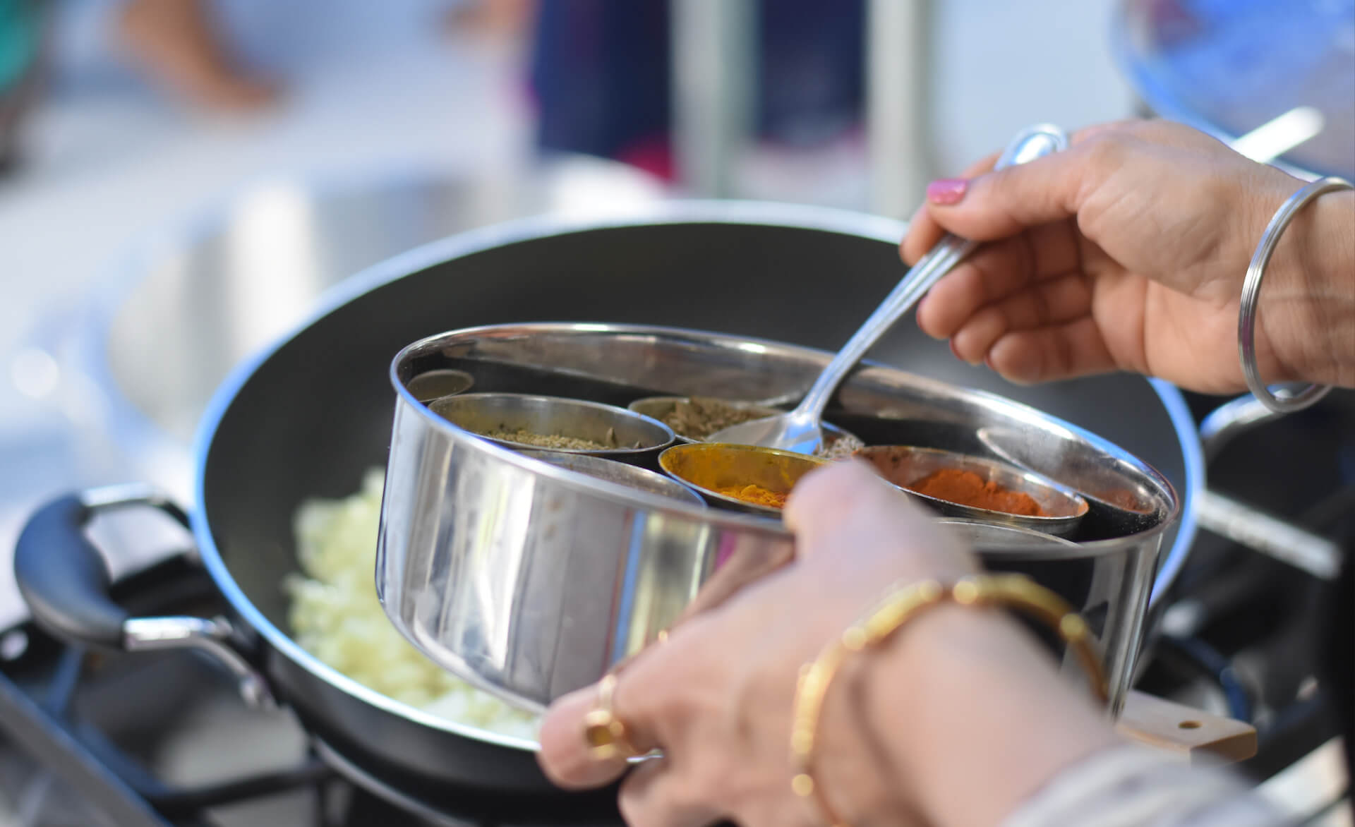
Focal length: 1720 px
[INFO] bigger of the gold ring on finger and the small metal spice bowl near <553, 423>: the small metal spice bowl
[INFO] nearer to lens (the small metal spice bowl near <553, 423> / the gold ring on finger): the gold ring on finger
[INFO] real distance the gold ring on finger near <607, 727> to the small metal spice bowl near <553, 423>: 10 centimeters
